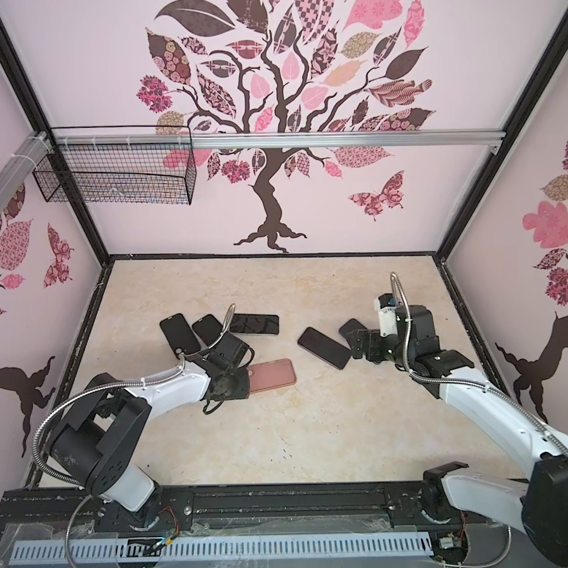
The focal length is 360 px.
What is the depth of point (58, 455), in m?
0.456
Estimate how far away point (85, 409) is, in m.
0.465
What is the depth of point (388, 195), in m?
1.131
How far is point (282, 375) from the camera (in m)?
0.956
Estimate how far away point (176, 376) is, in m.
0.577
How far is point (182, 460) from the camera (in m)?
0.823
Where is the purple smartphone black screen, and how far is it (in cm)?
(327, 347), 100.6 cm
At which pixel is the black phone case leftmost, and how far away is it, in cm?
(182, 341), 101.9 cm
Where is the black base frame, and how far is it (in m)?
(395, 508), 0.748 m
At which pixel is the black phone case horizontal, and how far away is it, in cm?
(272, 324), 106.0 cm
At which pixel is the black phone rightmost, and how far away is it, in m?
(351, 325), 1.053 m
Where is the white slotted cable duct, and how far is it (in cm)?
(18, 551), 71.0 cm
